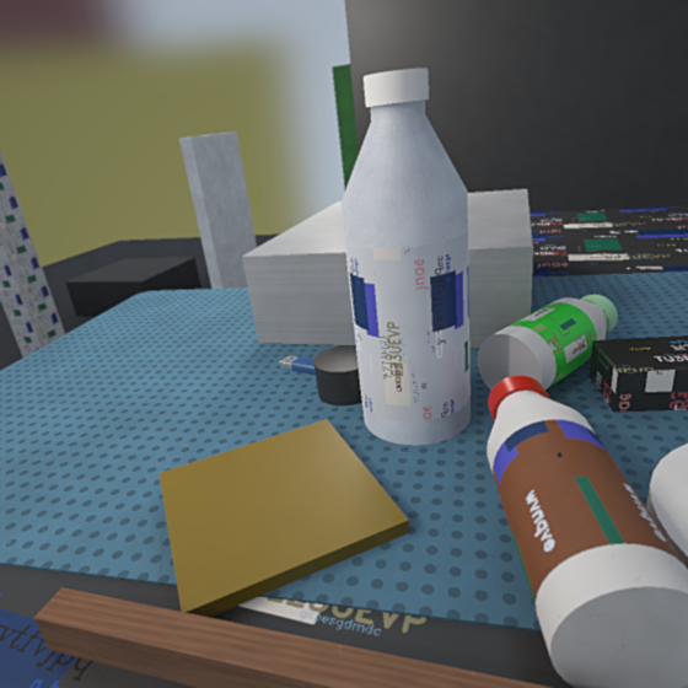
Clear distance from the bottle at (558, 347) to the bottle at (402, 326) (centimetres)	1.6
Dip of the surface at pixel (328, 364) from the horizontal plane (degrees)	1
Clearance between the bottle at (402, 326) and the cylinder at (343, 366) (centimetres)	0.5
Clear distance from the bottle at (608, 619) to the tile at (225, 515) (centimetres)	4.0
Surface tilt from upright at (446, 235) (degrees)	1
